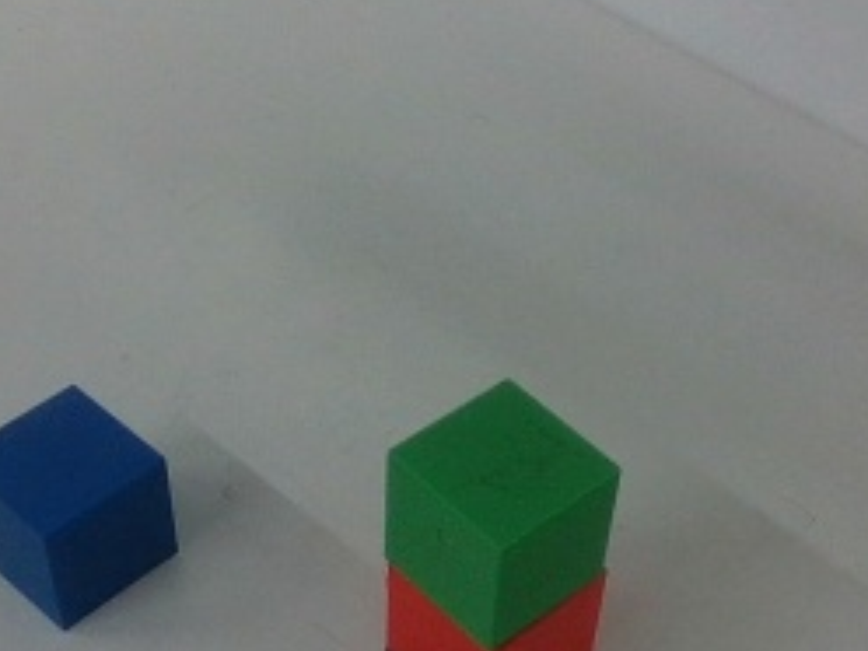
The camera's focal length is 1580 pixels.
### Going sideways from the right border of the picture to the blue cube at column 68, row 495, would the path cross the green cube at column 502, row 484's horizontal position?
Yes.

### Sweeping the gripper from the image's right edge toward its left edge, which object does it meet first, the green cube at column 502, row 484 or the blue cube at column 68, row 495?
The green cube.

